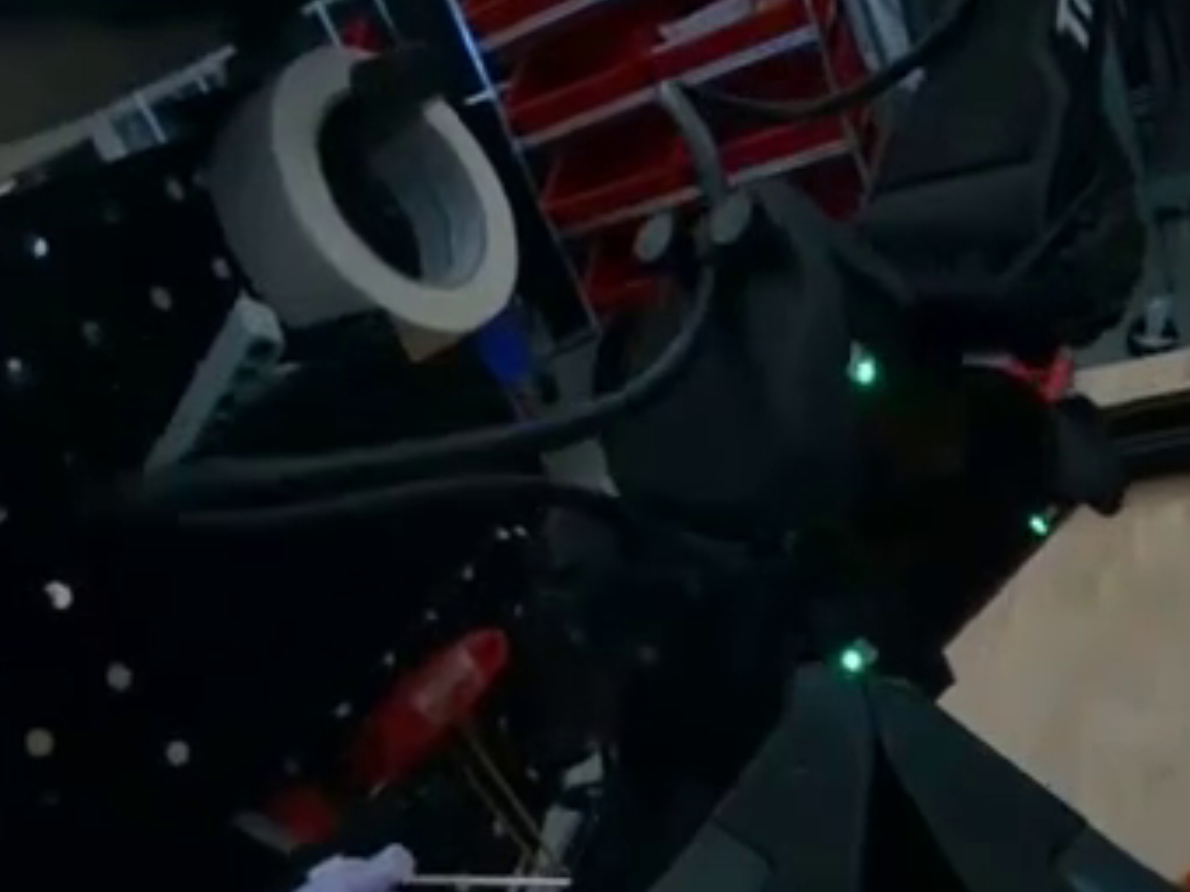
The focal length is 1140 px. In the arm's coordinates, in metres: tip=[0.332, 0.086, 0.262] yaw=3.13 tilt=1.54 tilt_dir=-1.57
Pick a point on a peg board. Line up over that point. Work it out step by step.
Peg board: at (57, 680)
Where the gripper would land: below the image
Error right in the image ≈ -0.246 m
Error up in the image ≈ 0.207 m
Image right, in the arm's axes = (cos(yaw), sin(yaw)) = (cos(3.13), sin(3.13)) = (-1.000, 0.012)
Image up, in the arm's axes = (-sin(yaw), cos(yaw)) = (-0.012, -1.000)
Move = error right * image right + error up * image up = -0.246 * (-1.000, 0.012) + 0.207 * (-0.012, -1.000) = (0.244, -0.210) m
Goal = tip + move = (0.332, 0.086) + (0.244, -0.210) = (0.576, -0.124) m
Length of the move = sqrt(0.244^2 + (-0.210)^2) = 0.322 m
Lined up before moving (within 0.02 m)? 0.322 >= 0.02, so no
